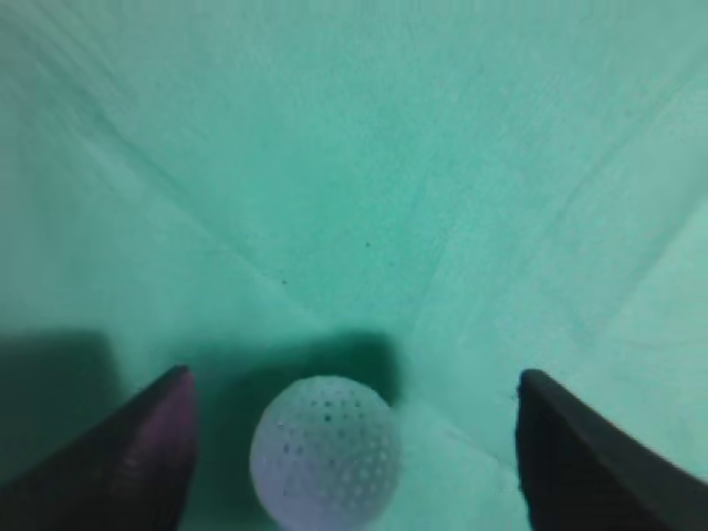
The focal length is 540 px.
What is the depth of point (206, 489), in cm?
17.7
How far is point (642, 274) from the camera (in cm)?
17.3
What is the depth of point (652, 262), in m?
0.17
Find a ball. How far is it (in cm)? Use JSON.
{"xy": [322, 451], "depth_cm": 14.2}
